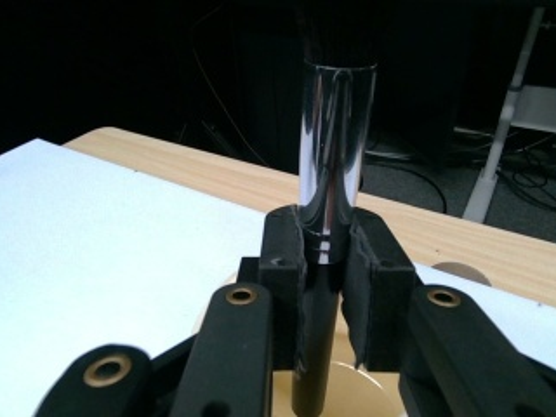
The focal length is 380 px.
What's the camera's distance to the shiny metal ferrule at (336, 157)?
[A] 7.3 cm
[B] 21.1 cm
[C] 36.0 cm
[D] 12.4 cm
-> [A] 7.3 cm
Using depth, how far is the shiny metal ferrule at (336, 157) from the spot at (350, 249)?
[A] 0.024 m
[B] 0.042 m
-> [A] 0.024 m
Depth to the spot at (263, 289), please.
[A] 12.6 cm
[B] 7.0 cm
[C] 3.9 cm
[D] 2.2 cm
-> [B] 7.0 cm
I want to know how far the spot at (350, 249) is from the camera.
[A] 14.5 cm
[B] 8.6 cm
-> [B] 8.6 cm
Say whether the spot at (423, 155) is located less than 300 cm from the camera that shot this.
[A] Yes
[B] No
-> [A] Yes
